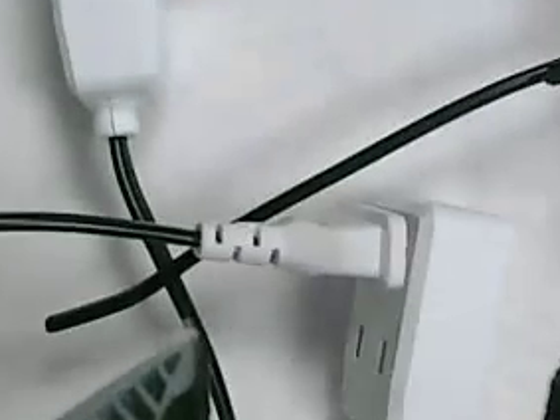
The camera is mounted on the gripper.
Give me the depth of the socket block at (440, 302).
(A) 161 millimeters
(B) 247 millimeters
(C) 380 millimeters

(A) 161 millimeters

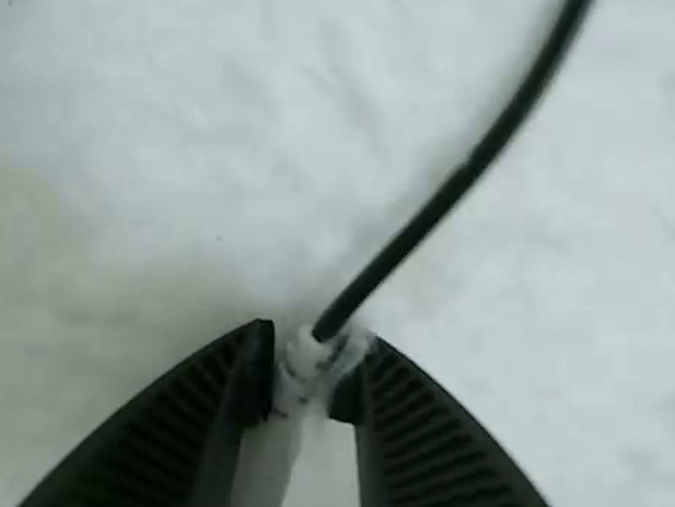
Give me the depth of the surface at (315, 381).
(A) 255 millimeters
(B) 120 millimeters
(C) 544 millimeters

(B) 120 millimeters

